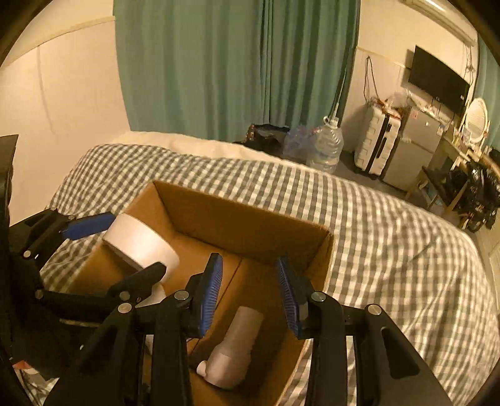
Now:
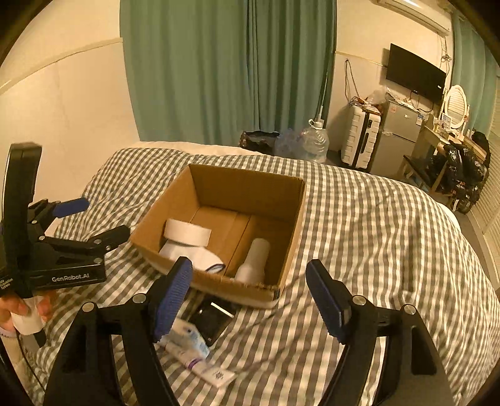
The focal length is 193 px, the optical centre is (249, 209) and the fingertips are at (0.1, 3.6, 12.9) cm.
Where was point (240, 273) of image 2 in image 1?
[215, 360]
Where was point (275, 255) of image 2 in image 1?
[269, 334]
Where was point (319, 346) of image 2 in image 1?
out of view
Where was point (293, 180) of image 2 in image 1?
[312, 225]
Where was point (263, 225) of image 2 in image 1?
[259, 274]
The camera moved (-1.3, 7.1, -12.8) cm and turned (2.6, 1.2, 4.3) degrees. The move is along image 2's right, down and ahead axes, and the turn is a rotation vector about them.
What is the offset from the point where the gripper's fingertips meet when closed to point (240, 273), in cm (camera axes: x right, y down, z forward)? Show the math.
Same point in image 1: (215, 360)
Lens distortion: too large to triangulate
Depth by eye ≈ 26.9 cm
Right of the camera ≈ -1.3 cm
Down from the camera ≈ 9.2 cm
Offset = (right, down, depth) − fingertips = (-1.3, 9.2, 26.9) − (0.1, 3.6, 12.9) = (-1.4, 5.6, 14.0) cm
Would closing now pinch that exact spot? no
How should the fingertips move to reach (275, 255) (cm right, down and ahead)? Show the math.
Same point in image 1: (269, 334)
Lens distortion: too large to triangulate
Depth by eye ≈ 32.9 cm
Right of the camera ≈ 4.5 cm
Down from the camera ≈ 8.1 cm
Offset = (right, down, depth) − fingertips = (4.5, 8.1, 32.9) − (0.1, 3.6, 12.9) = (4.4, 4.5, 20.0) cm
Would closing now pinch that exact spot? no
